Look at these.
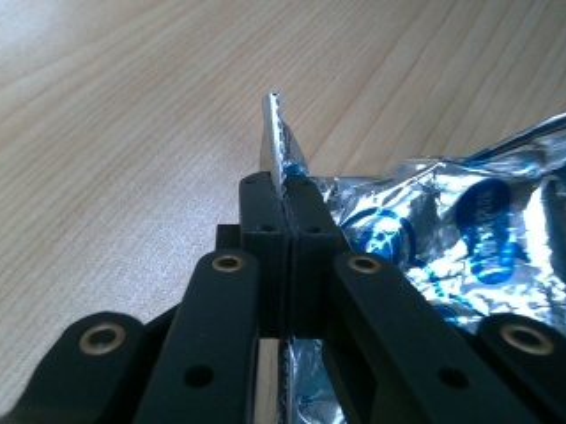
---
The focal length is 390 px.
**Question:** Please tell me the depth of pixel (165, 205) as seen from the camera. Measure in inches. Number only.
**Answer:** 4.9

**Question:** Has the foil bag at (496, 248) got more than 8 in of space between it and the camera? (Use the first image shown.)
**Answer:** no

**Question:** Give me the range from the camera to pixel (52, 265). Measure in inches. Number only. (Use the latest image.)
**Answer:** 4.5

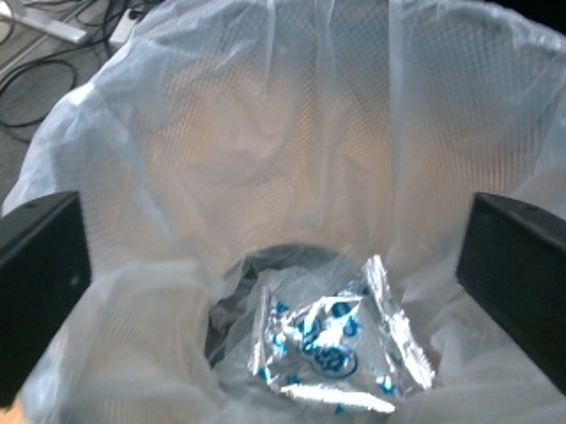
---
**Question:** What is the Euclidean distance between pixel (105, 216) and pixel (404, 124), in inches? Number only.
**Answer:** 6.8

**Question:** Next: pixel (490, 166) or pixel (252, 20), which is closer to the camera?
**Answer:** pixel (252, 20)

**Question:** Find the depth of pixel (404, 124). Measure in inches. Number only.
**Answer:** 9.2

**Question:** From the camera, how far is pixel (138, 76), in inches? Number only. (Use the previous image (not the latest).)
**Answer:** 5.5

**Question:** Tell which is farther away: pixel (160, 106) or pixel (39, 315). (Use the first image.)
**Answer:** pixel (160, 106)

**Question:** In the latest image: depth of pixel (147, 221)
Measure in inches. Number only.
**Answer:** 8.1

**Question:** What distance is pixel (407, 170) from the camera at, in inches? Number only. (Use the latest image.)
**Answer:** 10.1

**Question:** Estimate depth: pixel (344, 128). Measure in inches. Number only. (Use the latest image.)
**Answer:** 9.7

